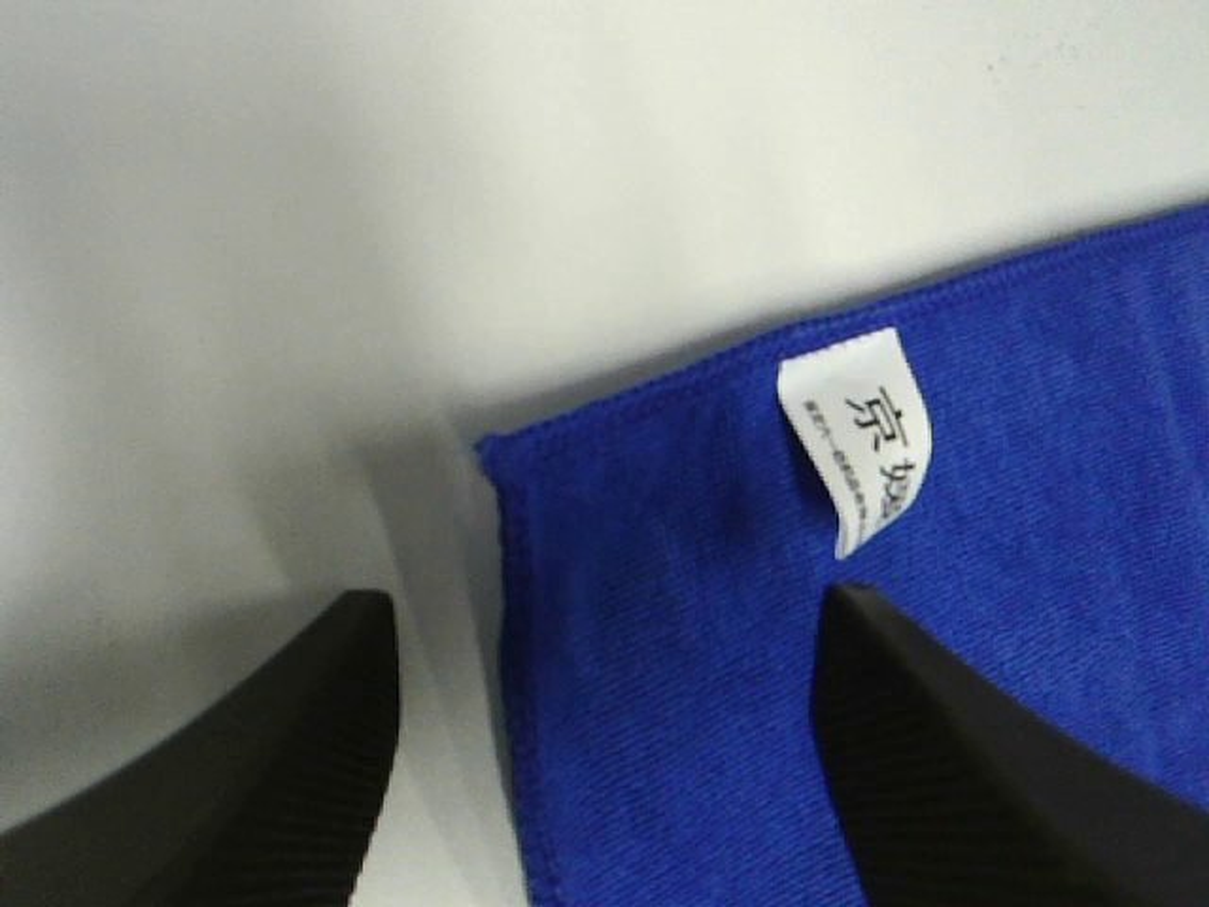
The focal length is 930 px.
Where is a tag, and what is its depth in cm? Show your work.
Position in the image: (854, 407)
Edge pixels: (832, 347), (894, 518)
Span in the image = √((894 − 832)² + (518 − 347)²) = 182 px
Real span ≈ 2.9 cm
Distance = focal length × real span / span in the image = 930 × 2.9 / 182 = 14.8 cm
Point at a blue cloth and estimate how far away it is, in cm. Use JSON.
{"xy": [669, 518], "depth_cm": 14.3}
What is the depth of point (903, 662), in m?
0.096
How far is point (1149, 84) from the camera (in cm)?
19.3
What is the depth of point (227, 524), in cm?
11.9
